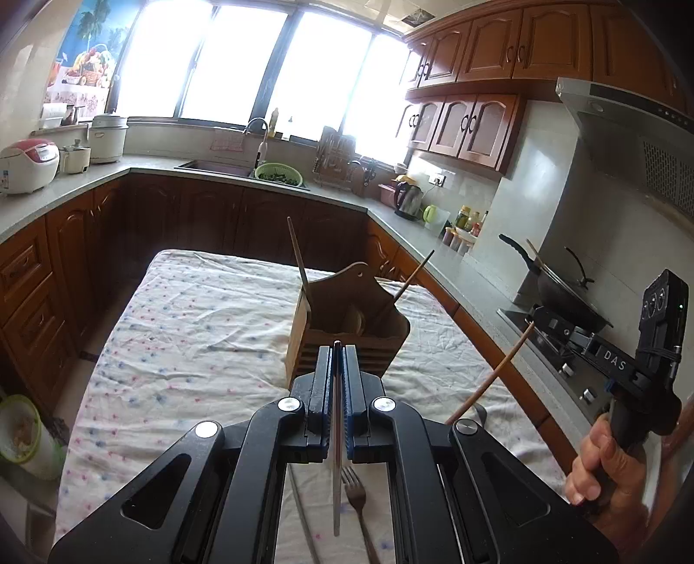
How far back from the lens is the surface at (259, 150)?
Around 156.8 centimetres.
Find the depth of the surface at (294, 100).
Around 169.8 centimetres.
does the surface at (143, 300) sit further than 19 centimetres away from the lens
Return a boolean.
True
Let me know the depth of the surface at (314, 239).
Around 153.2 centimetres.
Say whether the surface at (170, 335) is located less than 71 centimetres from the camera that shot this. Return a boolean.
True
